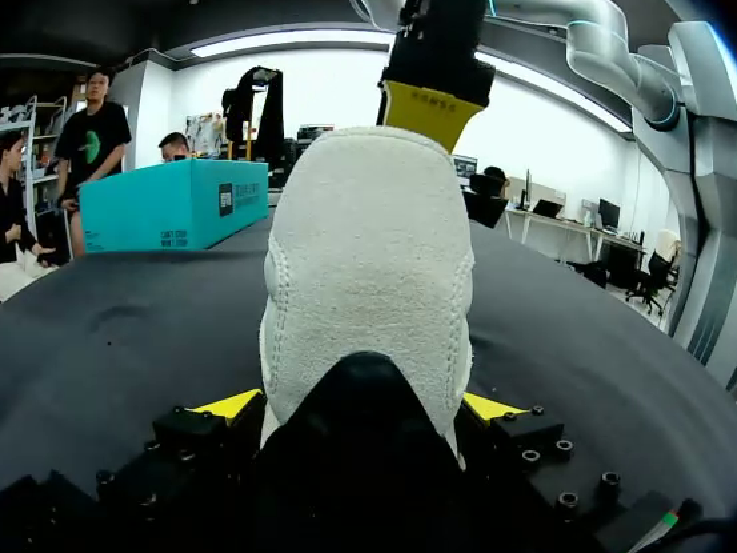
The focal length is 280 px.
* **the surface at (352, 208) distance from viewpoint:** 73 mm
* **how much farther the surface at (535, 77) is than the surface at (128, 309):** 2185 mm
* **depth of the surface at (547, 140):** 2856 mm
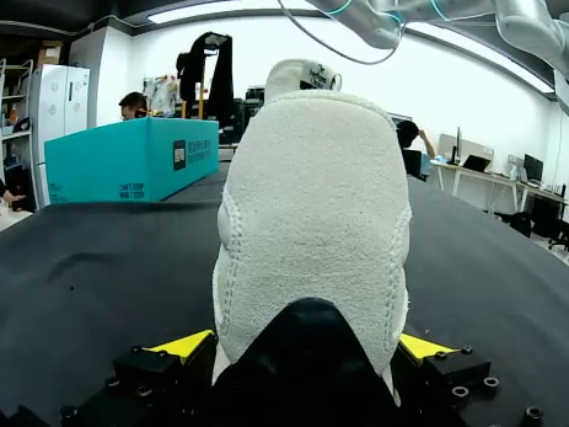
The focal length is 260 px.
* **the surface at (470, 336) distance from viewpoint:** 125 mm
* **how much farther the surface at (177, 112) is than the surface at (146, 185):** 2286 mm
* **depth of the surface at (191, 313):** 155 mm
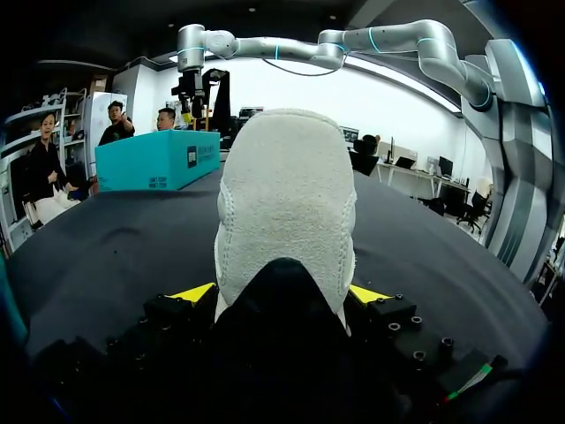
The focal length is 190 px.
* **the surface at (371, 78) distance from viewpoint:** 2435 mm
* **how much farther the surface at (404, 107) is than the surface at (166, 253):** 2441 mm
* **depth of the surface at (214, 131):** 2149 mm
